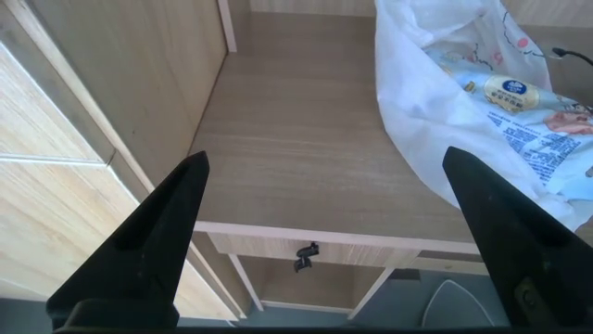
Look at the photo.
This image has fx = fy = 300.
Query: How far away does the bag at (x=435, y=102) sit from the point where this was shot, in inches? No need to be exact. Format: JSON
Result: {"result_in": 13}
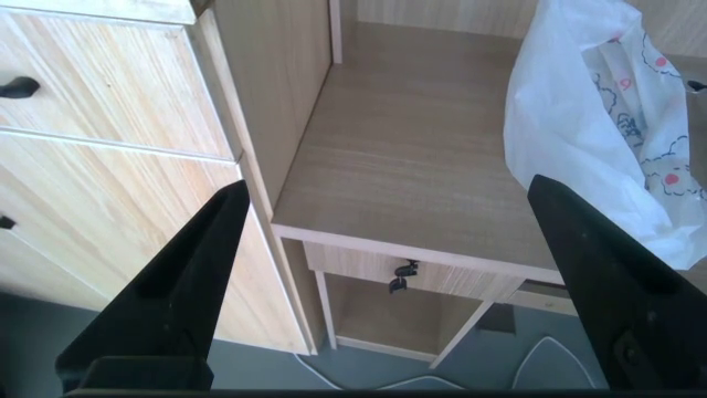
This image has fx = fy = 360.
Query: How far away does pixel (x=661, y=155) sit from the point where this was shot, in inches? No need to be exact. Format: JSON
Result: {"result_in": 17}
